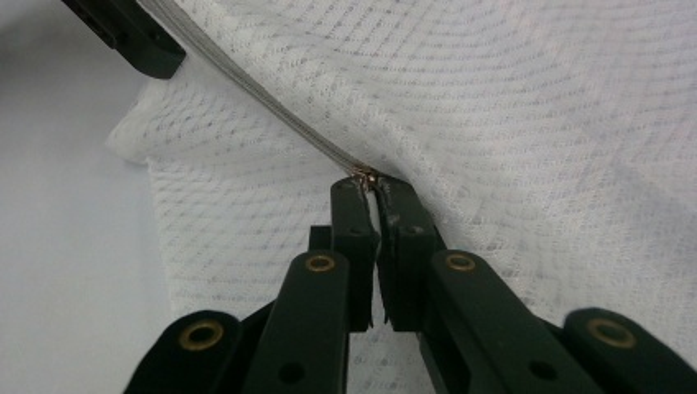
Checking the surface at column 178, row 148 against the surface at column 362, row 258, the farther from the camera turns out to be the surface at column 178, row 148.
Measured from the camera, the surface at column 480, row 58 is 145 millimetres away.
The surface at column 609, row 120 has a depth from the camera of 122 millimetres.
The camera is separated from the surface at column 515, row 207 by 106 millimetres.
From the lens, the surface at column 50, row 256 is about 163 millimetres away.
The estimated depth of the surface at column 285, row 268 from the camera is 119 millimetres.
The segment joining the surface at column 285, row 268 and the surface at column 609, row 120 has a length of 121 millimetres.
